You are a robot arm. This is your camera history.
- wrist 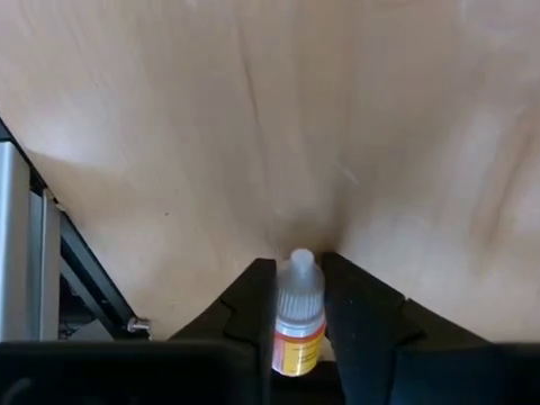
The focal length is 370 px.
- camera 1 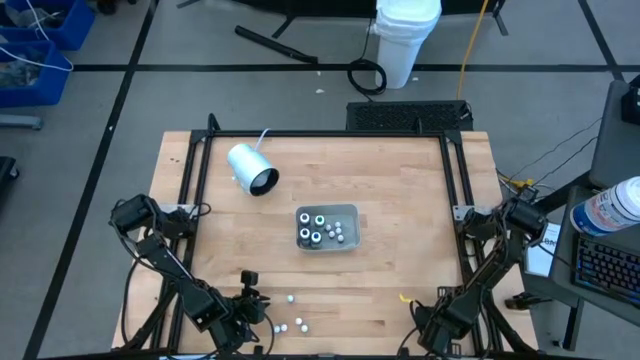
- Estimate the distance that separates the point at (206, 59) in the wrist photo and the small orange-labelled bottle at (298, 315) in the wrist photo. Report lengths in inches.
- 2.7 in
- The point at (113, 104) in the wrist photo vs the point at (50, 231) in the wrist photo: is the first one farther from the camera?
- No
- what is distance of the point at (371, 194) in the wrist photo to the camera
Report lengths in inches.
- 3.4 in
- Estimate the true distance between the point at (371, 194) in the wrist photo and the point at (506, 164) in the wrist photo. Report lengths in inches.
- 1.1 in
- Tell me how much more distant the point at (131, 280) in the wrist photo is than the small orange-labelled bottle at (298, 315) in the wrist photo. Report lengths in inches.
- 1.1 in
